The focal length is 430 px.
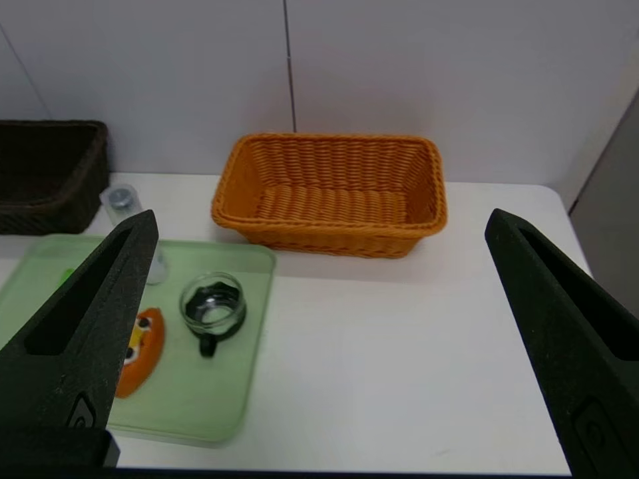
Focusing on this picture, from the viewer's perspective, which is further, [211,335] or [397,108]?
[397,108]

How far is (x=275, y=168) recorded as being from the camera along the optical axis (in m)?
0.67

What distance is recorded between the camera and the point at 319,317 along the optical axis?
20.94 inches

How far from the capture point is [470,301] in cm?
54.4

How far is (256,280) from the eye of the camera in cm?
56.9

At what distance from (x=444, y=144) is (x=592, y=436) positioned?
60.6cm

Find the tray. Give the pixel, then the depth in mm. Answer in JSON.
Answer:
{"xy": [227, 398], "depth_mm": 463}

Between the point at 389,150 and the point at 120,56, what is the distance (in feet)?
1.31

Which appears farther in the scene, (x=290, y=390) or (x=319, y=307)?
(x=319, y=307)

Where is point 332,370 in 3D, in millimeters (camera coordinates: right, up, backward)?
(14, -147, -485)

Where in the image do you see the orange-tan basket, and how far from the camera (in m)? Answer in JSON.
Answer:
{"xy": [333, 192], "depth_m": 0.677}

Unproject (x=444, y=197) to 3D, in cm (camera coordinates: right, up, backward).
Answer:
(14.9, 5.0, -53.6)

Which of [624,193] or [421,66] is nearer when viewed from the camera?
[421,66]

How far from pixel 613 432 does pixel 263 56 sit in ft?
1.88

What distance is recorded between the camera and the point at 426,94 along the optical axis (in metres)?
0.59

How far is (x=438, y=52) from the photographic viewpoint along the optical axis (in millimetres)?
543

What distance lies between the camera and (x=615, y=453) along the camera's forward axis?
0.07 meters

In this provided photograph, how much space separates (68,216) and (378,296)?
0.45 metres

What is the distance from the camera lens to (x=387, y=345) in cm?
50.6
